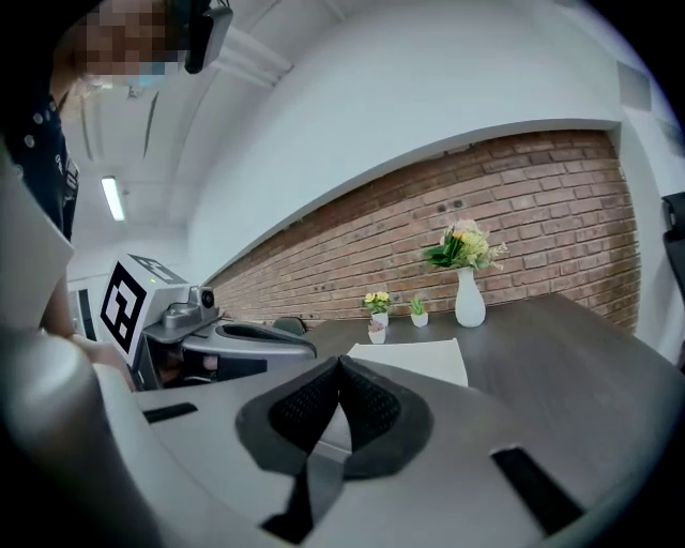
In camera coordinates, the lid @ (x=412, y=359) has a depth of 29.0 centimetres.
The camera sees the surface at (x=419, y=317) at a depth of 58.5 centimetres.
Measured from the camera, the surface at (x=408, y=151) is 51.5 centimetres away.
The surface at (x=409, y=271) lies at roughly 71.6 centimetres from the camera.
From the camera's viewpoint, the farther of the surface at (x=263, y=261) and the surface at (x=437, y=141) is the surface at (x=263, y=261).
